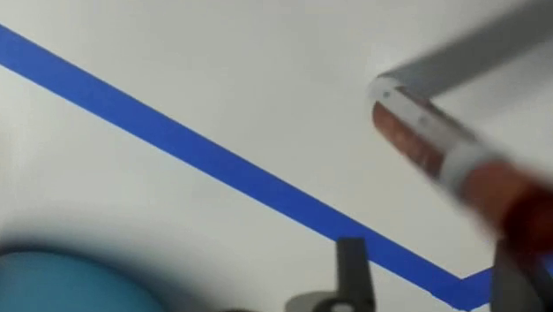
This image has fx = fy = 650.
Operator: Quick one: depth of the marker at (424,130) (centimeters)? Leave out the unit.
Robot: 18.3
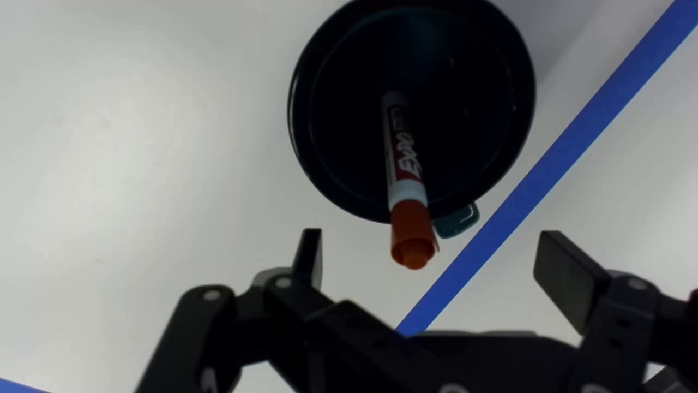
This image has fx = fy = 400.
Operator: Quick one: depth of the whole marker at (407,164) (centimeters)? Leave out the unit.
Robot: 18.4
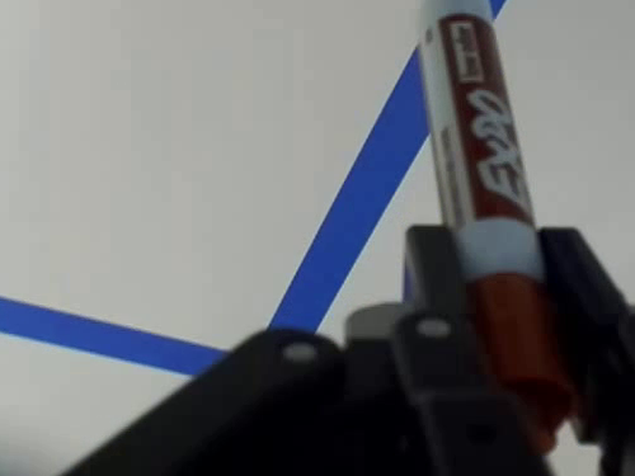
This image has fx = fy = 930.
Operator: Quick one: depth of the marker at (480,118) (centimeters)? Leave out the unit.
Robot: 18.5
